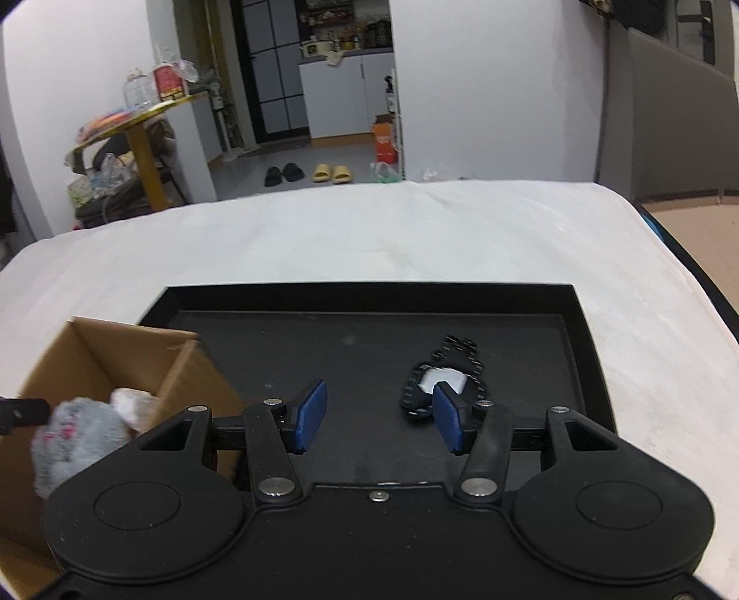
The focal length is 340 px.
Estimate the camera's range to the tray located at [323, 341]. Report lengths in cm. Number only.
29.4
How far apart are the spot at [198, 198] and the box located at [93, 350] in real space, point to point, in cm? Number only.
174.5
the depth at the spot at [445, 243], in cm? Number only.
41.7
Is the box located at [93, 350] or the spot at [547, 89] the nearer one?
box located at [93, 350]
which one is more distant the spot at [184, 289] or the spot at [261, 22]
spot at [261, 22]
